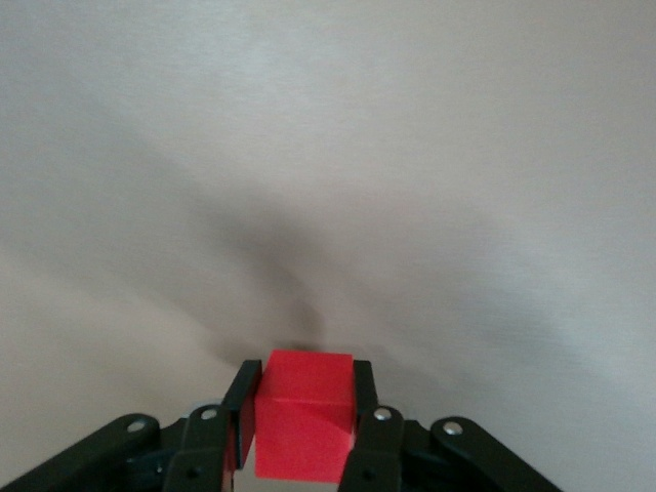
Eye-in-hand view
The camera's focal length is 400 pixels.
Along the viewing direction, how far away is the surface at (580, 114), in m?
Depth: 0.158m.

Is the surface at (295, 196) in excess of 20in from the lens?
no

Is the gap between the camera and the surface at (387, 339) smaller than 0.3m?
yes

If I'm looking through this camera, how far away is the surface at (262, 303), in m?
Its depth is about 0.176m.

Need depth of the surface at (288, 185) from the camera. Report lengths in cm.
Depth: 16.6cm.

